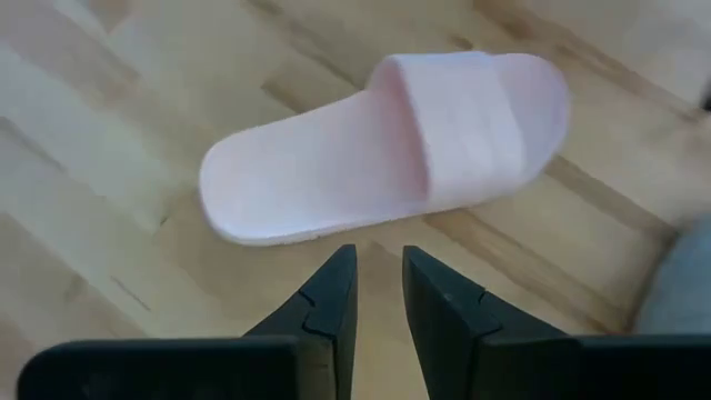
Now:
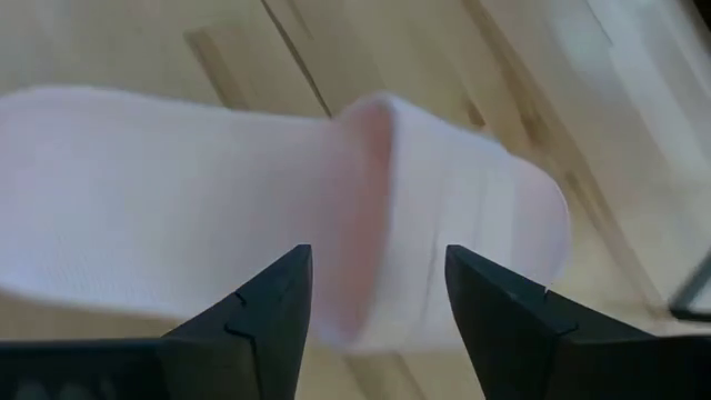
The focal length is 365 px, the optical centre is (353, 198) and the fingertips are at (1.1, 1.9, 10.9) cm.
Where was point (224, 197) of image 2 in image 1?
[323, 158]
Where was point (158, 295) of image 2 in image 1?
[309, 223]
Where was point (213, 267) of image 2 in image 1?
[330, 199]
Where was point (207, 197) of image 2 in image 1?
[314, 162]
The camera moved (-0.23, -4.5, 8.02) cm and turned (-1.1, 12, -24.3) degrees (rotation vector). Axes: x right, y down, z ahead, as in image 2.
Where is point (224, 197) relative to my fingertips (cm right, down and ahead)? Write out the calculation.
In image 1: (323, 158)
Lens distortion: small
With the camera's turn undone = (323, 158) rotated by (1.1, -12, 24.3) degrees = (267, 124)
Shift in y = 124 - 197 = -73 px
Pixels from centre = 124 - 198 = -74 px
Depth = (focal length × move down - pixels from centre × move ahead) / shift = (365 × (-4.5) - (-74) × 8.02) / (-73) = (-1642.5 - (-593.48)) / (-73) = -1049.02 / (-73) = 14.4 cm
Right of the camera = (x - centre x) × depth / focal length = (224 - 353) × 14.4 / 365 = -5.1 cm
Down from the camera = (y - centre y) × depth / focal length = (197 - 198) × 14.4 / 365 = 0.0 cm
Offset = (right, down, depth) - fingertips = (-5.1, 0.0, 14.4) - (1.1, 1.9, 10.9) = (-6.2, -1.9, 3.5) cm
Between the fingers? no
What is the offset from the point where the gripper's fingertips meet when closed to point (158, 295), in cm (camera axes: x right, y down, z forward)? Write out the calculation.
In image 1: (309, 223)
Lens distortion: small
With the camera's turn undone = (309, 223) rotated by (1.1, -12, 24.3) degrees = (225, 179)
Shift in y = 179 - 295 = -116 px
Pixels from centre = 179 - 198 = -19 px
Depth = (focal length × move down - pixels from centre × move ahead) / shift = (365 × (-4.5) - (-19) × 8.02) / (-116) = (-1642.5 - (-152.38)) / (-116) = -1490.12 / (-116) = 12.8 cm
Right of the camera = (x - centre x) × depth / focal length = (158 - 353) × 12.8 / 365 = -6.8 cm
Down from the camera = (y - centre y) × depth / focal length = (295 - 198) × 12.8 / 365 = 3.4 cm
Offset = (right, down, depth) - fingertips = (-6.8, 3.4, 12.8) - (1.1, 1.9, 10.9) = (-7.9, 1.5, 1.9) cm
Between the fingers? no
